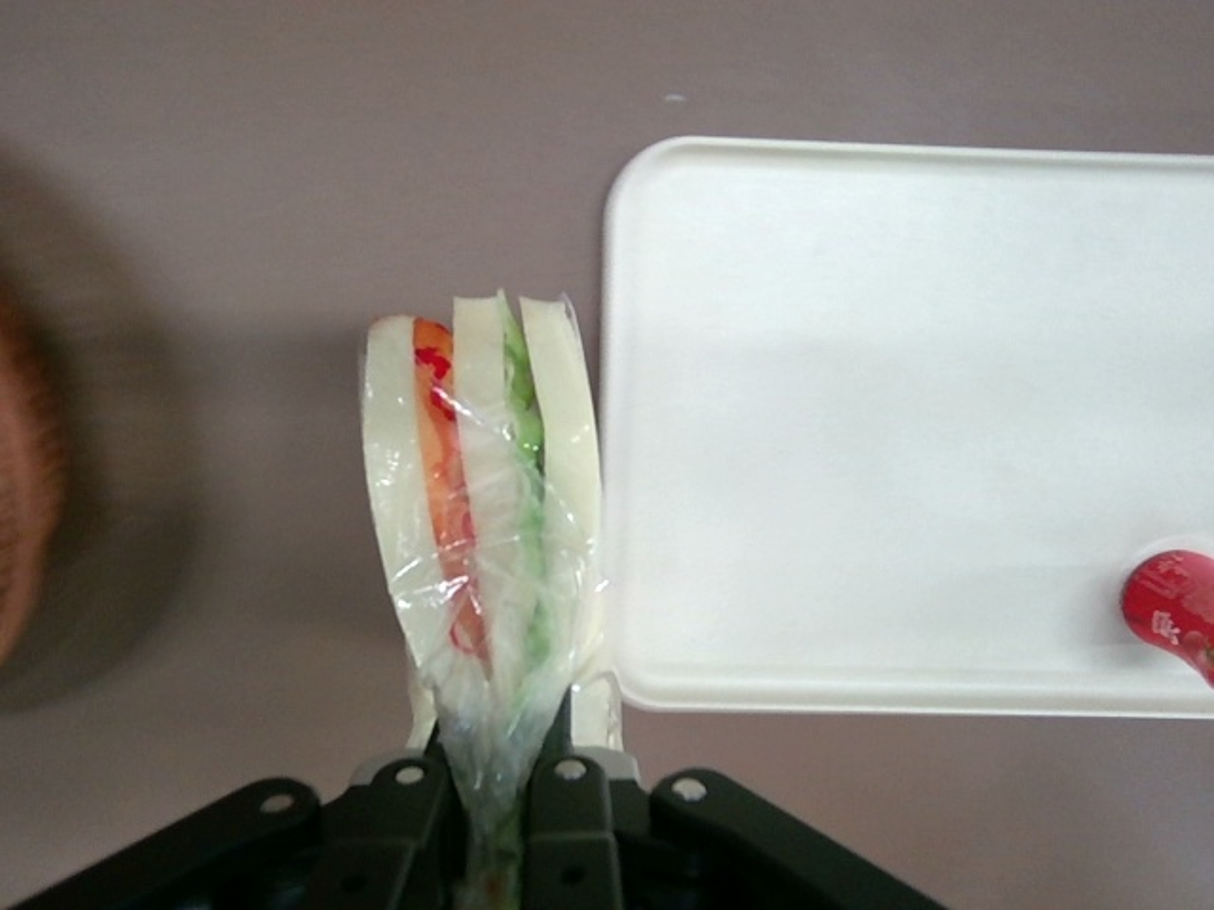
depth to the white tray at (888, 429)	34.7 centimetres
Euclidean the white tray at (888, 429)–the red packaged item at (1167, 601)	15.6 centimetres
